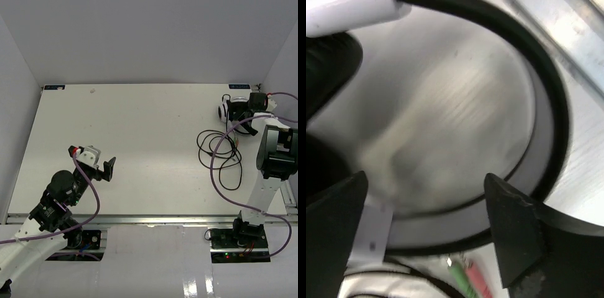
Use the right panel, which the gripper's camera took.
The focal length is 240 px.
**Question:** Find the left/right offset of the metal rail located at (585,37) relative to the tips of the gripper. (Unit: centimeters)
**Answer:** Close to 9.2 cm right.

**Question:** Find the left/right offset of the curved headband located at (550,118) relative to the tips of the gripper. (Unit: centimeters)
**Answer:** Close to 7.2 cm right.

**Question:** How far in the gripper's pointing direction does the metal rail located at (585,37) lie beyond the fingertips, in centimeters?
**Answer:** 5.8 cm ahead.

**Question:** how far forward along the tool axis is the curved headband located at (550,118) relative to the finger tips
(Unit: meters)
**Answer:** Estimated 0.022 m.

